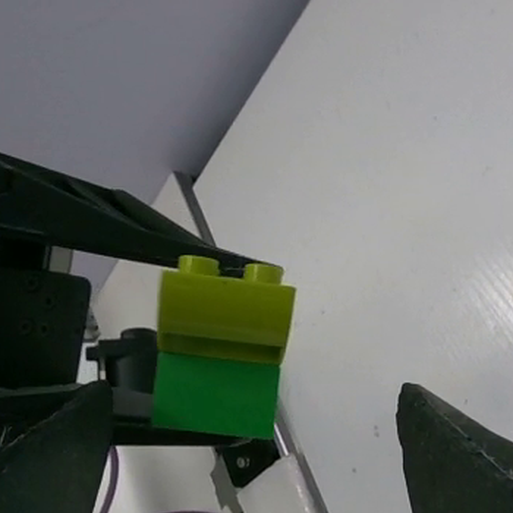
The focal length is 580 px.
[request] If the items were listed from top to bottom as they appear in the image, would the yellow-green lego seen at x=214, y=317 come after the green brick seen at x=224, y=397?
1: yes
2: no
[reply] 2
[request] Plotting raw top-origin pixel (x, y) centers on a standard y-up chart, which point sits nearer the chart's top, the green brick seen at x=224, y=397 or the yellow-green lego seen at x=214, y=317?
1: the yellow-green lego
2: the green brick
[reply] 2
